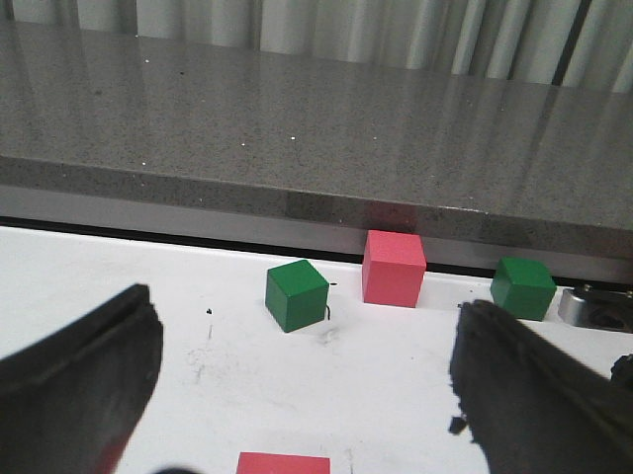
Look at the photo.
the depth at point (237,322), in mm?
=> 497
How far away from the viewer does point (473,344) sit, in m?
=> 0.101
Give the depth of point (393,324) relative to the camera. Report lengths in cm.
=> 51.8
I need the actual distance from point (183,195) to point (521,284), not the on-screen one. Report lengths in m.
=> 0.389
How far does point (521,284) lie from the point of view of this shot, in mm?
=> 521
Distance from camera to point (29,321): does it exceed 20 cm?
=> yes
